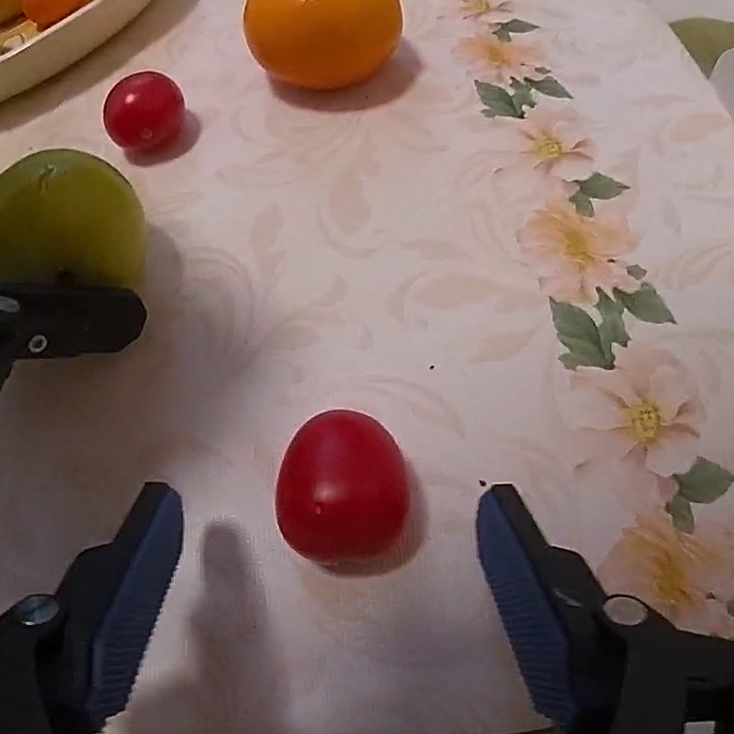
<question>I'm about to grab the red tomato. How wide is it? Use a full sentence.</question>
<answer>The span of the red tomato from edge to edge is 30 millimetres.</answer>
